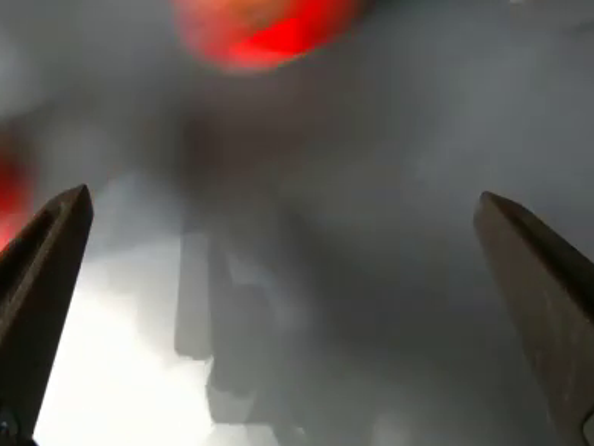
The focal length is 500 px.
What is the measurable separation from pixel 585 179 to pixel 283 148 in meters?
0.141

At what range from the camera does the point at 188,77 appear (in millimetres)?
234

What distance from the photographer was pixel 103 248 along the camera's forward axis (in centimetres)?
20.9

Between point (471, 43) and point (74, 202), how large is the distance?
215 mm

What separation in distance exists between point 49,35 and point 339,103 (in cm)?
14.7

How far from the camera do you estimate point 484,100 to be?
246 millimetres

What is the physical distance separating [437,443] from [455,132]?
136mm

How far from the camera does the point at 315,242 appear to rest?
219 millimetres

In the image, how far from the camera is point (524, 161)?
24.0 centimetres

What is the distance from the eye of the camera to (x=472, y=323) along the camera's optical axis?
21.8 cm

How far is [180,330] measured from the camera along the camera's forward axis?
0.667 feet

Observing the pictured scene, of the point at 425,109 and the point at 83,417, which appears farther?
the point at 425,109

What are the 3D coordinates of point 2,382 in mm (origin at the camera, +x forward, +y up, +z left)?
(72, -24, 45)

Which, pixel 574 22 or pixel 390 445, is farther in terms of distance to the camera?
pixel 574 22

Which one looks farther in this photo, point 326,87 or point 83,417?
point 326,87

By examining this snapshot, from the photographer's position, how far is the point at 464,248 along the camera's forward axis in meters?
0.226

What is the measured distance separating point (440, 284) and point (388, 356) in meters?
0.039

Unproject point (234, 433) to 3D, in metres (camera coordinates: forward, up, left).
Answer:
(0.195, -0.083, 0.025)

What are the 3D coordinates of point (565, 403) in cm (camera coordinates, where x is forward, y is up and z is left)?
(9.2, -3.2, -4.7)

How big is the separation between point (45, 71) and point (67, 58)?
0.041 ft

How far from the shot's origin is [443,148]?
0.237 meters
